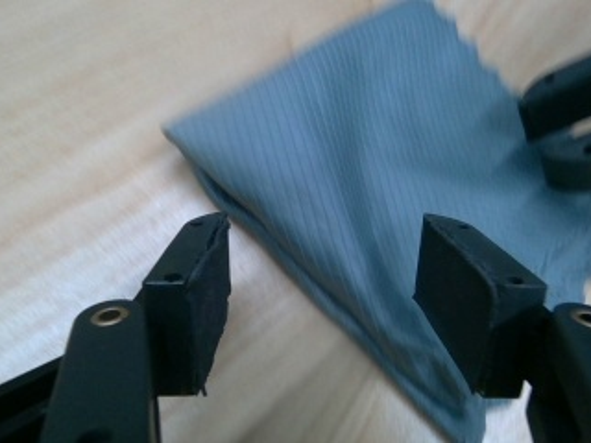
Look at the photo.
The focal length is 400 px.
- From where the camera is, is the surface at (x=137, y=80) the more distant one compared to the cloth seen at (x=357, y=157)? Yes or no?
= Yes
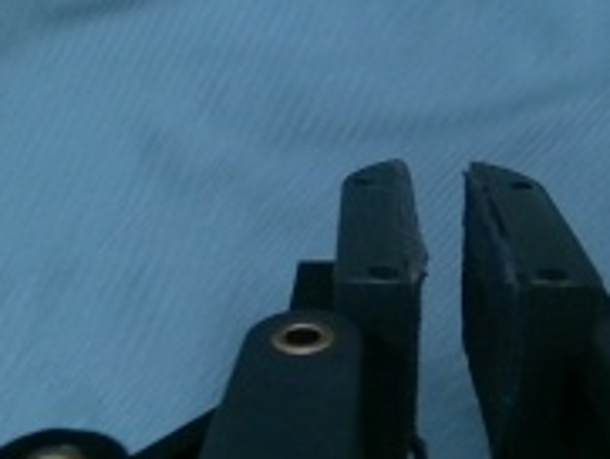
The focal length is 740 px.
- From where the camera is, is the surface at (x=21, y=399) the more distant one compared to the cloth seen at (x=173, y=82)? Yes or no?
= No
